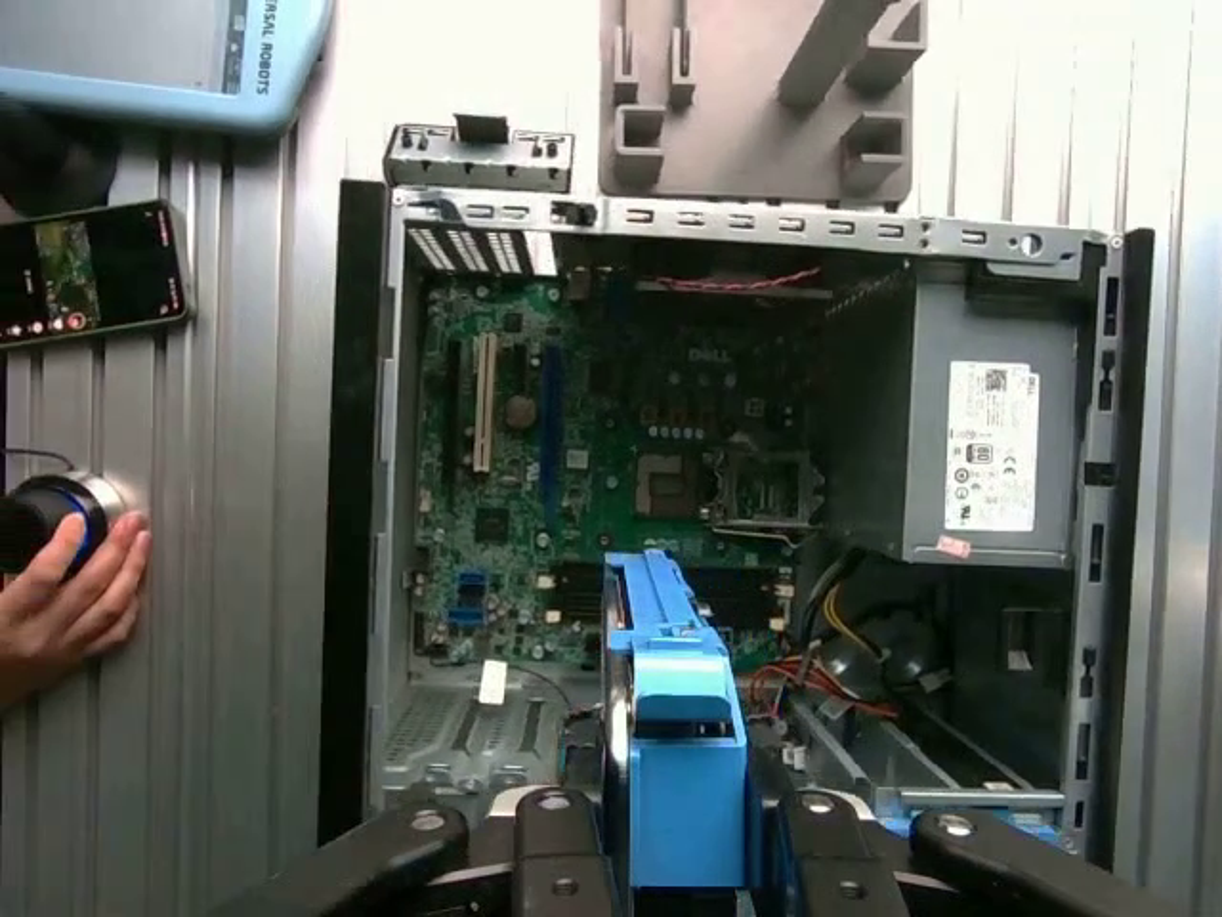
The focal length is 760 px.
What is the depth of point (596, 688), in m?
0.499
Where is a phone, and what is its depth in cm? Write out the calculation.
Position in the image: (90, 272)
Edges: (78, 212), (97, 332)
Size in pixels = sqrt((97 - 78)^2 + (332 - 212)^2) = 121 px
Physical size ≈ 7.8 cm
Distance from the camera = focal length * physical size / size in pixels = 760 * 7.8 / 121 = 49.0 cm
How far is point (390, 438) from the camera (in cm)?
33.1
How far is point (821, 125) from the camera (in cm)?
49.3
